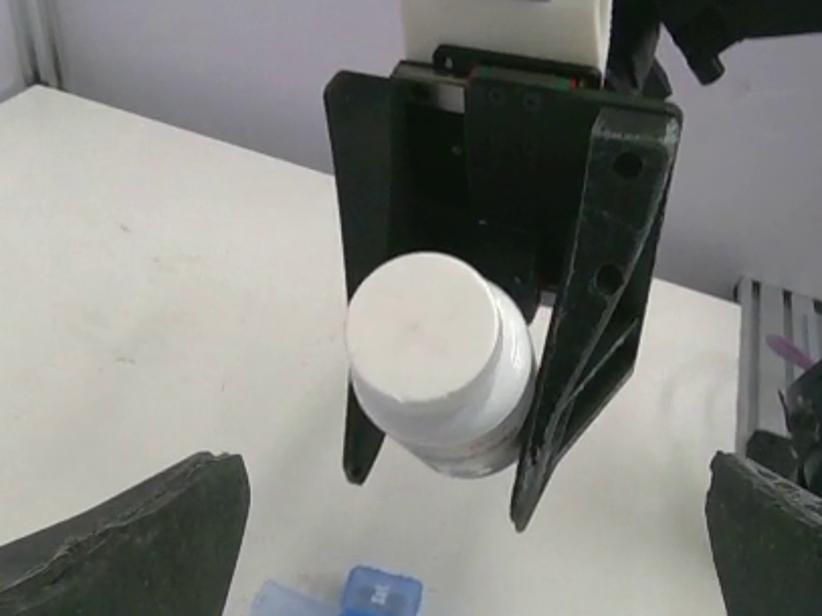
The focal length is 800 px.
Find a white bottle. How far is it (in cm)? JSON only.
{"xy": [437, 338], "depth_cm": 19.8}
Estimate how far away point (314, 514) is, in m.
0.465
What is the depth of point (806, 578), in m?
0.102
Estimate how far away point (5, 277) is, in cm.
55.9
